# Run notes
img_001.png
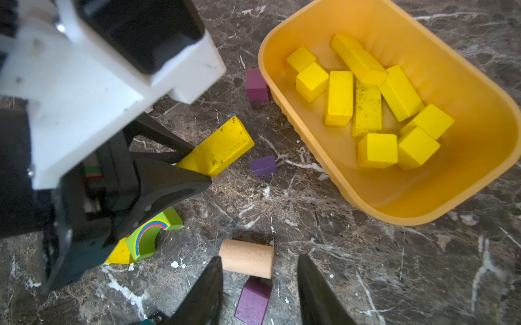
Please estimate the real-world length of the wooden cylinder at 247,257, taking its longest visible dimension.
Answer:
0.061 meters.
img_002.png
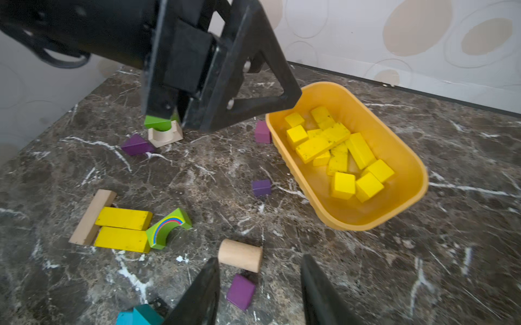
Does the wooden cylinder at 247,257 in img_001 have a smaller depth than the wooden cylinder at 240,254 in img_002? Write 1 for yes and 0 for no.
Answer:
1
